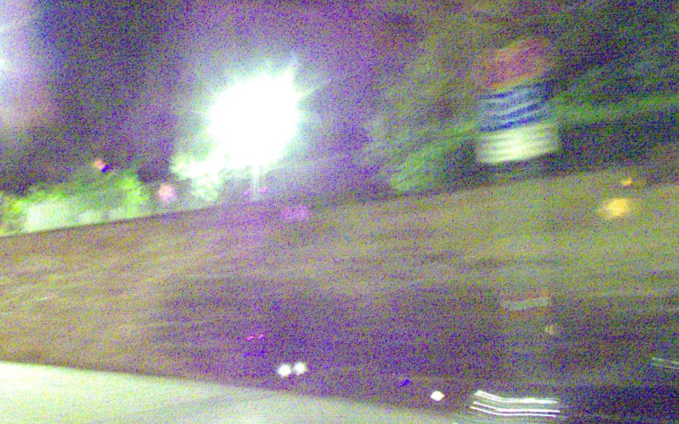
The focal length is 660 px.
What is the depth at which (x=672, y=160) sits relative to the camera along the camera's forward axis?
8043 millimetres

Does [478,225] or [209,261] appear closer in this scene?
[478,225]

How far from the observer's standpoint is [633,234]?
6922 mm

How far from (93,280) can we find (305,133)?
12.3 m

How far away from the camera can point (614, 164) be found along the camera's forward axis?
23.5ft

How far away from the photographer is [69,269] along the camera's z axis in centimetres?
1075

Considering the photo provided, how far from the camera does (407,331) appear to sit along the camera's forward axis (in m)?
7.84

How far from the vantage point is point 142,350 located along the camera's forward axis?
32.5 ft

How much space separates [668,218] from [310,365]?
13.9 ft

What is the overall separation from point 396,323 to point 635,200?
2781 millimetres

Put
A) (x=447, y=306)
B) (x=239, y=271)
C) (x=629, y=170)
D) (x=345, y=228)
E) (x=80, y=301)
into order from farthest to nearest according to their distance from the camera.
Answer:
(x=80, y=301), (x=239, y=271), (x=345, y=228), (x=447, y=306), (x=629, y=170)

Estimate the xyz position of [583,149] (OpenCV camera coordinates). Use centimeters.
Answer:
(295, -73, 868)

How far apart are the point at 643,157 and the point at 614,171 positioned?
1530 mm

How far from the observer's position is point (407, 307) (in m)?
7.85

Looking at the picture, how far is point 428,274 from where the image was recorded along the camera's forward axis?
25.8 ft

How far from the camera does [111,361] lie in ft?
33.2

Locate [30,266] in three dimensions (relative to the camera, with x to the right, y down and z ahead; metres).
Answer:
(-5.56, 0.94, 11.22)

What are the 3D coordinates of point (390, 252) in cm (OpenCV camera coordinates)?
(60, 49, 815)

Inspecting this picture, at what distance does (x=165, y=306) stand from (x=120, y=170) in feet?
30.6

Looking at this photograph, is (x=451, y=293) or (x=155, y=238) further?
(x=155, y=238)

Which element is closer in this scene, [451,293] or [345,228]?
[451,293]

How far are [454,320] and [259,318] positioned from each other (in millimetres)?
2711

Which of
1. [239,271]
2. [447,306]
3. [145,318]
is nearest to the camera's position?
[447,306]
